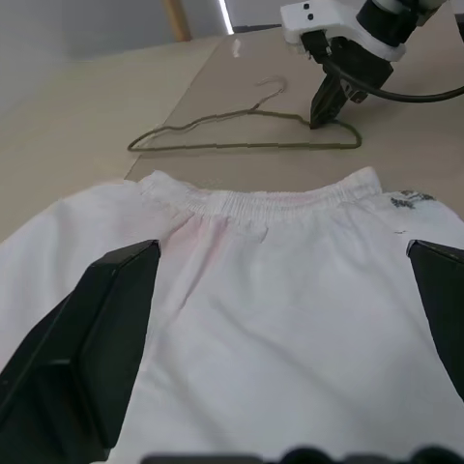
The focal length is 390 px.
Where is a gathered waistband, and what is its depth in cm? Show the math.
Position in the image: (268, 207)
Edge pixels: (154, 197), (378, 193)
Span in pixels = √((378 - 154)² + (197 - 193)²) = 224 px
Real span ≈ 19.5 cm
Depth = focal length × real span / span in pixels = 390 × 19.5 / 224 = 34.0 cm
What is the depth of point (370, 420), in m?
0.199
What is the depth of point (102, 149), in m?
0.494
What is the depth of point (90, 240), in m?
0.332
